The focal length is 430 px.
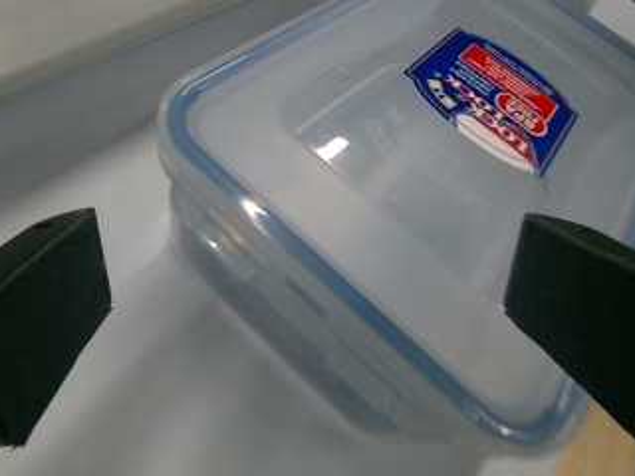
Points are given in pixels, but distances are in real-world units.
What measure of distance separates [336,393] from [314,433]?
0.051 feet

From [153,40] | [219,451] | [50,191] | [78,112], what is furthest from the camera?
[153,40]

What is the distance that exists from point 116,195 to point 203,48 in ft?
0.324

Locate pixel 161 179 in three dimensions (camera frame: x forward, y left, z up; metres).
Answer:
(0.172, 0.064, 0.024)

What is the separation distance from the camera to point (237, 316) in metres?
0.155

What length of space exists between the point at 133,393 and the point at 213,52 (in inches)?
6.63

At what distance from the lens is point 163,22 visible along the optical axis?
0.200m

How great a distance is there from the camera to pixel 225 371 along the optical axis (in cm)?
14.5

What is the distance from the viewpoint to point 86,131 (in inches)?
6.73

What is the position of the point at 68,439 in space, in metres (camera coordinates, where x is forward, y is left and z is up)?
(0.120, 0.074, -0.060)

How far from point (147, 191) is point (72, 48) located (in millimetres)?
70

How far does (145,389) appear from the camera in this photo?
13.4 centimetres

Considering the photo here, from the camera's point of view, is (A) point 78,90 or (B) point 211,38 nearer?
(A) point 78,90

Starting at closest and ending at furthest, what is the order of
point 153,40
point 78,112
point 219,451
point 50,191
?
point 219,451 < point 50,191 < point 78,112 < point 153,40

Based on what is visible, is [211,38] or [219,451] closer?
[219,451]

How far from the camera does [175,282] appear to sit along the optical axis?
0.153 metres

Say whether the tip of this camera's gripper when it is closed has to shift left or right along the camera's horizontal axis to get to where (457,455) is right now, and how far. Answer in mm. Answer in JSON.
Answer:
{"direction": "right", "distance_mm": 50}

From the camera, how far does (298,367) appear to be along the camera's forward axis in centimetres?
15.4

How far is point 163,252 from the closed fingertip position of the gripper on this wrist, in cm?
7.3

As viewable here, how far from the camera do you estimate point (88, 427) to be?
12.3 centimetres

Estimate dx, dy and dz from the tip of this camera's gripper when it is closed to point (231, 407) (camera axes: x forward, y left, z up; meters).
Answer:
(0.028, 0.028, -0.054)

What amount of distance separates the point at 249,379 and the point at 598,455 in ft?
0.456

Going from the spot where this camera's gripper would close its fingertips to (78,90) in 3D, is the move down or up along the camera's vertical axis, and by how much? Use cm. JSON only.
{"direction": "up", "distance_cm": 6.7}

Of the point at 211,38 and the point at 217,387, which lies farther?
the point at 211,38

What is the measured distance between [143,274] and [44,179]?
5.5 cm

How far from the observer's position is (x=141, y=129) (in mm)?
181

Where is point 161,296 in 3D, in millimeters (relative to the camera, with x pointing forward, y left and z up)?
(149, 56, -21)
